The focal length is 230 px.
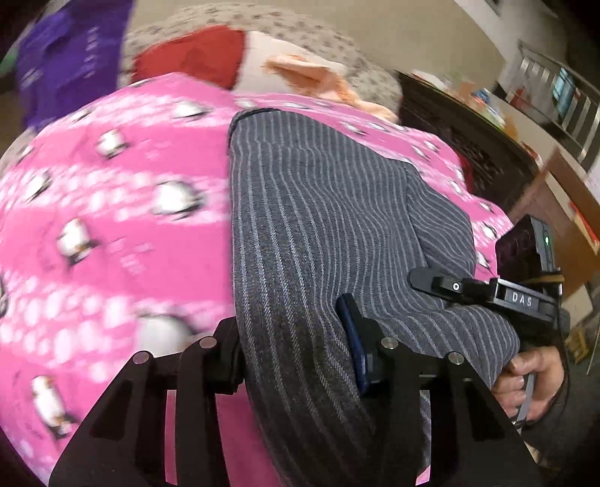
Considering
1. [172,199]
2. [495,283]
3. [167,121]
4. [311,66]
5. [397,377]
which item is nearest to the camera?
[397,377]

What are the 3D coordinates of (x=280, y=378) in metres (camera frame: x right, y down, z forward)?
(-0.007, 0.053, 0.082)

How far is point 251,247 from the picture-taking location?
0.120 meters

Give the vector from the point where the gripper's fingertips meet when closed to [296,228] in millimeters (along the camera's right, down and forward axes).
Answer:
(0, -45, 1)

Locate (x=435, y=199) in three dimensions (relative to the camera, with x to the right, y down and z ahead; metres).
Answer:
(0.142, -0.048, 0.206)

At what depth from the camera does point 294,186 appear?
0.518 ft

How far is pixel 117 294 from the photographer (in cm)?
12.4

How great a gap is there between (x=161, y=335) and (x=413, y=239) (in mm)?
203

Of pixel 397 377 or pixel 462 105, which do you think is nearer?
pixel 397 377

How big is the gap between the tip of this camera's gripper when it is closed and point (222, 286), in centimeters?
5.9

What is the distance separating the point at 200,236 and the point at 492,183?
104.6 centimetres

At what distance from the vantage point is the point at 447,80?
1092 mm

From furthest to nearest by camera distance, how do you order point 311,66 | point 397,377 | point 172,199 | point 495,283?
point 311,66, point 172,199, point 495,283, point 397,377

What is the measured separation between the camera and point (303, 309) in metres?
0.100

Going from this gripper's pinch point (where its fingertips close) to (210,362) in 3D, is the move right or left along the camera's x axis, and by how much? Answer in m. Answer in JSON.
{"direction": "left", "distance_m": 0.032}

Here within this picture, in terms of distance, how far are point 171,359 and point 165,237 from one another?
0.398 ft

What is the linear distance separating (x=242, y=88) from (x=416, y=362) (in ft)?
2.792

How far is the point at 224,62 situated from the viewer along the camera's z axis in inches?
22.94

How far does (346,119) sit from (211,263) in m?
0.391

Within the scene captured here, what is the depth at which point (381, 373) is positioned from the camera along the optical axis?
0.227ft

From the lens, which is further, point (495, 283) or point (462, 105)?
point (462, 105)

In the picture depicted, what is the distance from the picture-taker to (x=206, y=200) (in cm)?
20.4

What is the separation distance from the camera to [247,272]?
0.110 metres

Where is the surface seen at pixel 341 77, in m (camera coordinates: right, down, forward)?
(0.147, -0.568, 0.622)

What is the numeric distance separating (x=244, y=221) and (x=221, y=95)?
281mm

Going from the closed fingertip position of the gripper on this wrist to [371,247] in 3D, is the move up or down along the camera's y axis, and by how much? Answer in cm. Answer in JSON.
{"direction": "up", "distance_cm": 3.4}

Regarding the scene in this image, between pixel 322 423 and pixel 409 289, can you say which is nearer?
pixel 322 423
